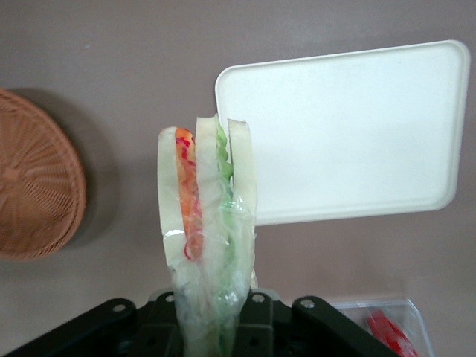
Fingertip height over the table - 13.4 in
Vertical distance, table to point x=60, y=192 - 0.7 in
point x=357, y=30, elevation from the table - 0.0 in
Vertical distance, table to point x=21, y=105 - 2.2 in
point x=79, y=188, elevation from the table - 2.3 in
